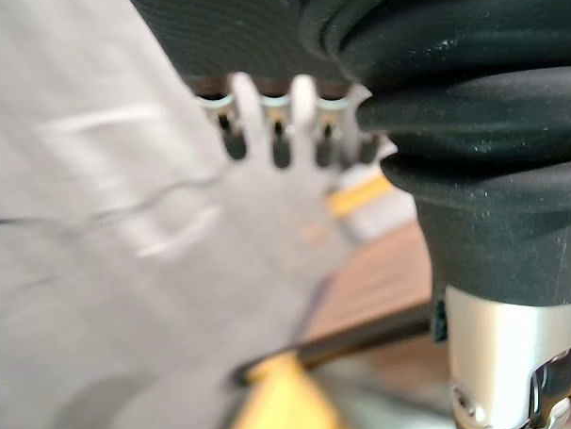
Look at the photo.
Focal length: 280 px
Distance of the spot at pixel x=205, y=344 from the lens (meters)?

~0.637 m

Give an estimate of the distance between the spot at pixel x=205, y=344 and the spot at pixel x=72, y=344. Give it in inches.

~9.9 in

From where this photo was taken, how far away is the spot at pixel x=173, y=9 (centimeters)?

~7.0 cm

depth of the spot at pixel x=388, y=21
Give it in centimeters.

~5.3 cm

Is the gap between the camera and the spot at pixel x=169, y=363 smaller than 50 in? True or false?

True

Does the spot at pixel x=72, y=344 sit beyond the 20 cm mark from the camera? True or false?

True

